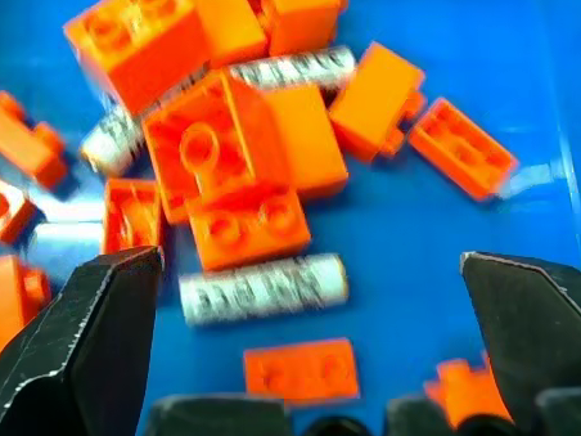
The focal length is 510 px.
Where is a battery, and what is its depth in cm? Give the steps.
Pixel: (305, 283)
Edge pixels: (181, 302), (346, 278)
Apparent span = √((346 - 181)² + (302 - 278)²) = 167 px
True span ≈ 4.5 cm
Distance from the camera = focal length × true span / apparent span = 510 × 4.5 / 167 = 13.7 cm
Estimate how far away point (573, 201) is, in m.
0.17
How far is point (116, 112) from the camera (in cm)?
14.6
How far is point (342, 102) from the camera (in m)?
0.15
